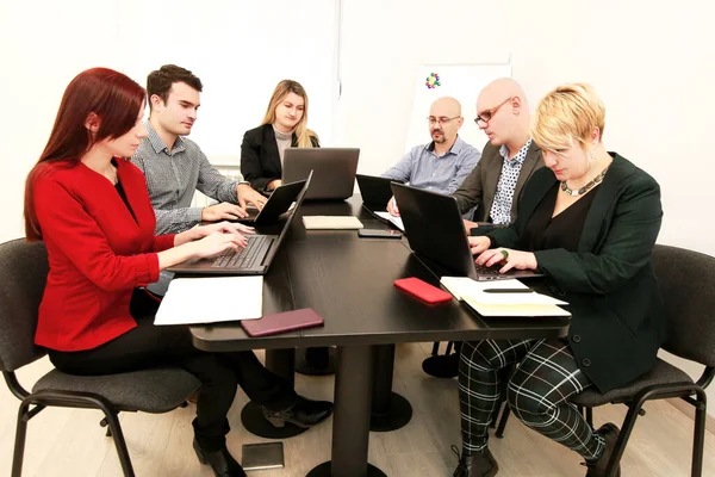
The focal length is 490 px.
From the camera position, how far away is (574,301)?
1360 millimetres

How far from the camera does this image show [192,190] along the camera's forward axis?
2.16 m

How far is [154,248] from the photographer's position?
154 centimetres

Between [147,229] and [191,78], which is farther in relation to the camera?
[191,78]

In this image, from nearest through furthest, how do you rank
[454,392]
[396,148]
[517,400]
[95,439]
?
[517,400] → [95,439] → [454,392] → [396,148]

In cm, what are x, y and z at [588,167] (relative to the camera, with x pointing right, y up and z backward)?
(68, 21, -145)

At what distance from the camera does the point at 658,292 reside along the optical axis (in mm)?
1438

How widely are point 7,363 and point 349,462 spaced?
920mm

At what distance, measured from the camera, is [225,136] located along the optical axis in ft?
12.0

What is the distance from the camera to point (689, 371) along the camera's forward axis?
2064 mm

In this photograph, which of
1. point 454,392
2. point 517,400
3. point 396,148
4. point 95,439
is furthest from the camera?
point 396,148

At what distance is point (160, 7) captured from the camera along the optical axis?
11.1 ft

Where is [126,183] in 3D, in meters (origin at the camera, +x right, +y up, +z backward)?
(-0.67, 0.16, -1.43)

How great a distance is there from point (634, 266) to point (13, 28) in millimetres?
3598

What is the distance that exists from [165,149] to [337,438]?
1.32m

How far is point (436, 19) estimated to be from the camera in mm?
3680

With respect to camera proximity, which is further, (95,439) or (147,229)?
(95,439)

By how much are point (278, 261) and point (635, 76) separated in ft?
6.41

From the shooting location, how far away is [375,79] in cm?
376

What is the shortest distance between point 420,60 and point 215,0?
1.54 metres

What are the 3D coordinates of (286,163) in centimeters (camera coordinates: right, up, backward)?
(-31, 32, -213)

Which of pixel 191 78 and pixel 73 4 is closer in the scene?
pixel 191 78

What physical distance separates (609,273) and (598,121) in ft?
1.43
